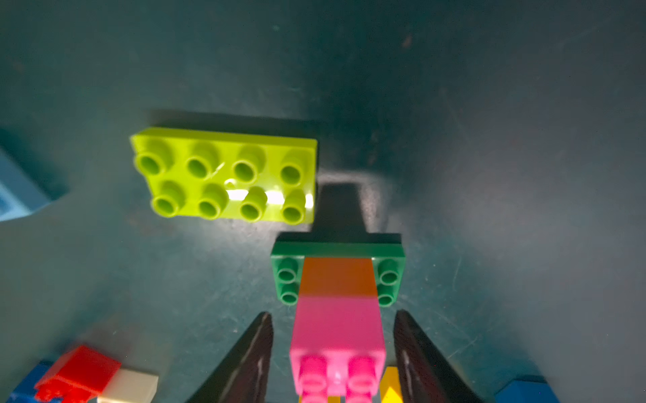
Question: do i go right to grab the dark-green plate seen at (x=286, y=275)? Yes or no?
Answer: no

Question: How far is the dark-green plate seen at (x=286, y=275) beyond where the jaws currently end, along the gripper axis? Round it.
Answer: Close to 2 centimeters.

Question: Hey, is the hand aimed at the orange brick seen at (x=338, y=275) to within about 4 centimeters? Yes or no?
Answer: yes

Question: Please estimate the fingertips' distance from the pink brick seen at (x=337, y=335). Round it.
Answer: It measures 2 centimeters.

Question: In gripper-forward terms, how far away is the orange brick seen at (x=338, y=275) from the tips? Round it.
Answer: 1 centimeter in the pointing direction.

